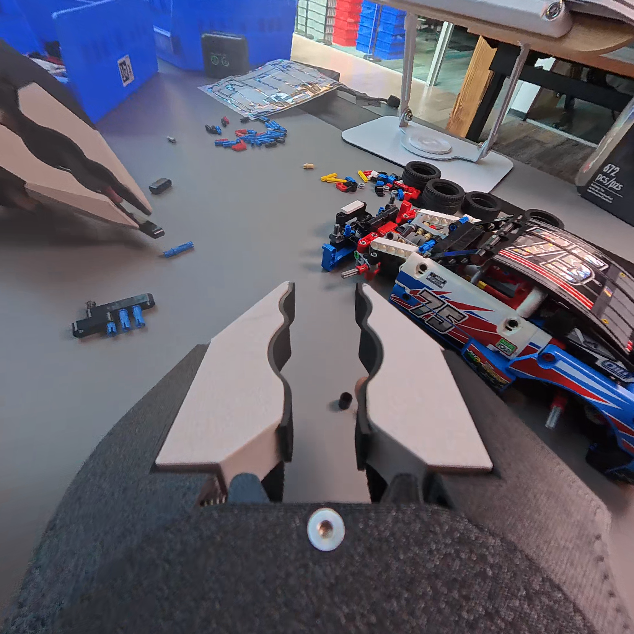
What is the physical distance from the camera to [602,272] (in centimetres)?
18.1

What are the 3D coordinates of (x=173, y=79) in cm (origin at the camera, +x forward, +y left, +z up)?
(53.3, 24.2, 40.6)

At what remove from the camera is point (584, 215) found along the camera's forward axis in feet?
1.220

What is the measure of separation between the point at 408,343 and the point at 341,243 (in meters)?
0.186

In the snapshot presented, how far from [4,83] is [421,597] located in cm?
33.6

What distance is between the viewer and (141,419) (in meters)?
0.074

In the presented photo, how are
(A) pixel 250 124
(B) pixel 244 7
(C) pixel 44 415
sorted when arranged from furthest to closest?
(B) pixel 244 7, (A) pixel 250 124, (C) pixel 44 415

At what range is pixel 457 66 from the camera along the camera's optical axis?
4.053 meters

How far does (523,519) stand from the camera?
0.054 metres

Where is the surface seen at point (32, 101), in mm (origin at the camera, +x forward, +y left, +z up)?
(213, 189, 144)

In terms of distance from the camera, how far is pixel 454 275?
19.7cm

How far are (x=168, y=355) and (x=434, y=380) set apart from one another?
16.8 cm

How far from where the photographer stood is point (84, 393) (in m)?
0.177

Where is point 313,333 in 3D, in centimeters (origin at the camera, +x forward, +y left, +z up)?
(21.8, 0.1, -1.1)

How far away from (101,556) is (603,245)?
468 mm

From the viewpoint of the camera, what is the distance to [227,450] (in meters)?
0.066

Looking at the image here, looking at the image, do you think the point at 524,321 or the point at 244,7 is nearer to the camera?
the point at 524,321

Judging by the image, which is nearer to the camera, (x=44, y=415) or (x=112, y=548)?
(x=112, y=548)

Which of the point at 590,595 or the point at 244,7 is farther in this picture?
the point at 244,7

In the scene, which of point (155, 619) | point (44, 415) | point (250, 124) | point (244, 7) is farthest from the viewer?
point (244, 7)

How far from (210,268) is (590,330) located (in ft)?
0.820

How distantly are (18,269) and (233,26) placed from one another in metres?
0.612

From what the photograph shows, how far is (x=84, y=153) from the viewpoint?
224 millimetres
